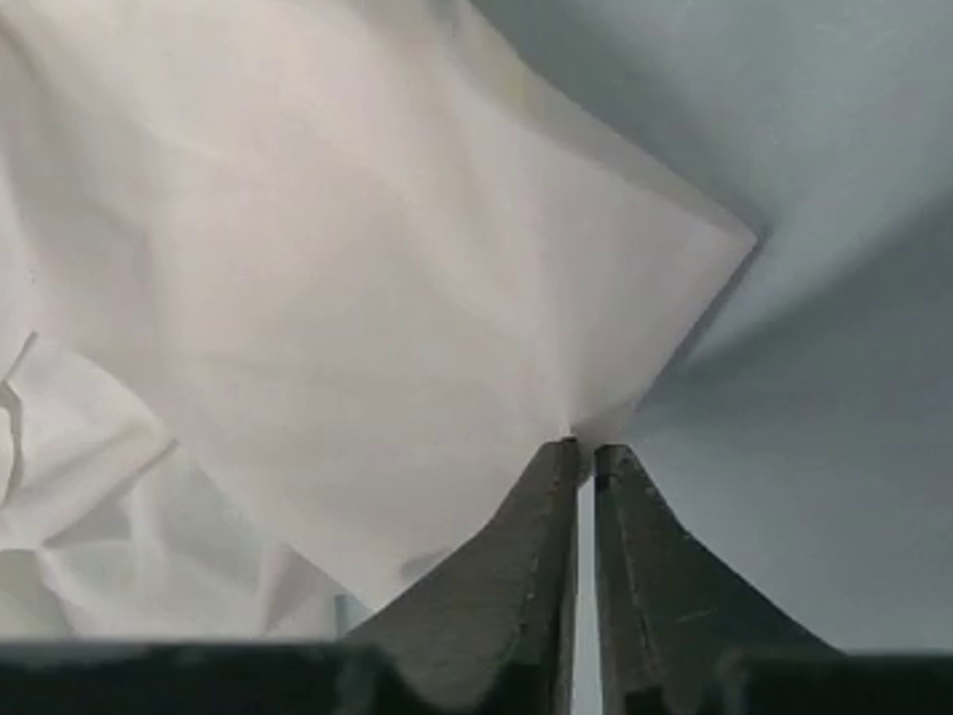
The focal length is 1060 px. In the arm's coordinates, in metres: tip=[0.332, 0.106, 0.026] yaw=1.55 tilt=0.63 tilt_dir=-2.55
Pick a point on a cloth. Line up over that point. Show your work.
Cloth: pixel (167, 236)
Spot straight below the gripper: (608, 415)
Error right in the picture: about -0.082 m
Error up in the picture: about 0.018 m
Picture right, in the arm's axes = (cos(yaw), sin(yaw)) = (cos(1.55), sin(1.55)) = (0.021, 1.000)
Picture up, in the arm's axes = (-sin(yaw), cos(yaw)) = (-1.000, 0.021)
Move = error right * picture right + error up * picture up = -0.082 * (0.021, 1.000) + 0.018 * (-1.000, 0.021) = (-0.020, -0.082) m
Target = tip + move = (0.332, 0.106) + (-0.020, -0.082) = (0.312, 0.024) m
Length of the move = sqrt((-0.020)^2 + (-0.082)^2) = 0.084 m
Lined up before the move (within 0.02 m)? 0.084 >= 0.02, so no
